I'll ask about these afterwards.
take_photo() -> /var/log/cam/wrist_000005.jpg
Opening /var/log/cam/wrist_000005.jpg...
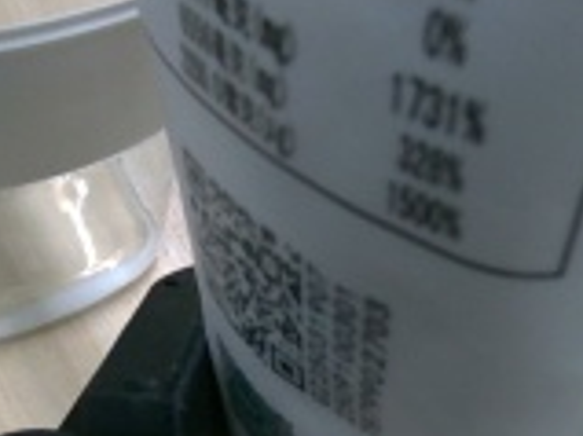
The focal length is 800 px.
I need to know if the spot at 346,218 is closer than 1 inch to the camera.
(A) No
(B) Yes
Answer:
(A)
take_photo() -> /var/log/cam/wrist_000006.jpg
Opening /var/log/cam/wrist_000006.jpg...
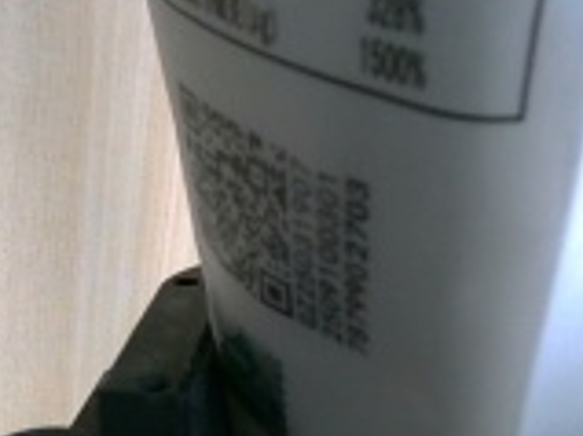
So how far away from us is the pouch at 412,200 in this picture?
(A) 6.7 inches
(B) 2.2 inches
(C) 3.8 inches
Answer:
(B)
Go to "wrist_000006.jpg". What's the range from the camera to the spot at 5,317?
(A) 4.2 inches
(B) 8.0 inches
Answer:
(B)
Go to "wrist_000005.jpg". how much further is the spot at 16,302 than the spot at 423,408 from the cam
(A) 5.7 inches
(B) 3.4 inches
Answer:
(A)
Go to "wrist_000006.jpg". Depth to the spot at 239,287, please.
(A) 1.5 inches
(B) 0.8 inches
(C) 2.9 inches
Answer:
(C)
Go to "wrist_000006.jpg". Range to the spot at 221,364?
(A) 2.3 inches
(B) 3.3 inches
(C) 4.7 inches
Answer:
(B)
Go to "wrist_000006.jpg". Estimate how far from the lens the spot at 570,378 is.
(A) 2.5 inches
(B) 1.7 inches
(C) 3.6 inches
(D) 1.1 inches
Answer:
(A)
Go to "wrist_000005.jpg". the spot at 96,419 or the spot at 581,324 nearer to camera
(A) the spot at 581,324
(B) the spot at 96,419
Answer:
(A)
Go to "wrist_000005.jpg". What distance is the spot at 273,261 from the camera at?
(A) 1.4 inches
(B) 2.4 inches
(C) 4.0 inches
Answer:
(B)
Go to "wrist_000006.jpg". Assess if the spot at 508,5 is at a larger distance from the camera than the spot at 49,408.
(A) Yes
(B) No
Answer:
(B)
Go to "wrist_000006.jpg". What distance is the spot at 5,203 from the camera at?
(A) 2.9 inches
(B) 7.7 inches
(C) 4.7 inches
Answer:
(B)
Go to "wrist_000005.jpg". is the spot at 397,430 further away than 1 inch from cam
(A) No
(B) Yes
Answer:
(B)
